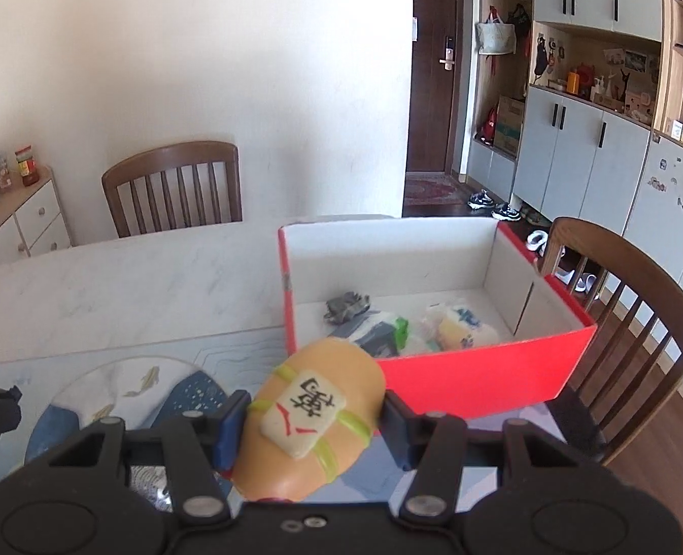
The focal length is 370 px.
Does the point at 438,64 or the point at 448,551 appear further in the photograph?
the point at 438,64

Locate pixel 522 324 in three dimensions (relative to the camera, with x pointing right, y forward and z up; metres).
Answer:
(0.215, 0.410, -0.051)

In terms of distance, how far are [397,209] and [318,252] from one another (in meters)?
1.065

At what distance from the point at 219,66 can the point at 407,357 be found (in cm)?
112.1

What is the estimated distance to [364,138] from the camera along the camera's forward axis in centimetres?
126.4

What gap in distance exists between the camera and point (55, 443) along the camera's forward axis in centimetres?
27.4

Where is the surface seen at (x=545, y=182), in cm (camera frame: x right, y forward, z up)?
(127.9, 208.1, 61.4)

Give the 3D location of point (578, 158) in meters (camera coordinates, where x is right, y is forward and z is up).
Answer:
(1.338, 1.759, 0.692)

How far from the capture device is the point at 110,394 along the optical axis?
337 mm

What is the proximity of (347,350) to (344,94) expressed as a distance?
3.961 ft

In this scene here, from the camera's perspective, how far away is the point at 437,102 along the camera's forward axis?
9.208 feet

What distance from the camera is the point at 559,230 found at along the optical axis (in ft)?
2.375

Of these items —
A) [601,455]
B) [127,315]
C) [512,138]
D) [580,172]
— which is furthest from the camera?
[512,138]

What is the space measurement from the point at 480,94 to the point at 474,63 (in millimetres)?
257

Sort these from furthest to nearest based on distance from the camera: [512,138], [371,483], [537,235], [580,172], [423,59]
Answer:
1. [423,59]
2. [512,138]
3. [537,235]
4. [580,172]
5. [371,483]

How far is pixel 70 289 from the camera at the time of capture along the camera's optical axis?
48.8 cm

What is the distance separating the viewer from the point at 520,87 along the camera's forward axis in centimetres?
226.9

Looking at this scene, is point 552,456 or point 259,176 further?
point 259,176

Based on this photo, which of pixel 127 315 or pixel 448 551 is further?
pixel 127 315

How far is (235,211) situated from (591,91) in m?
2.154

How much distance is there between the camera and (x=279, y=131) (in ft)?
3.874

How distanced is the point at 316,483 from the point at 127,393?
1.069 ft

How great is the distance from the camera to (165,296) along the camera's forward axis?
0.479 meters
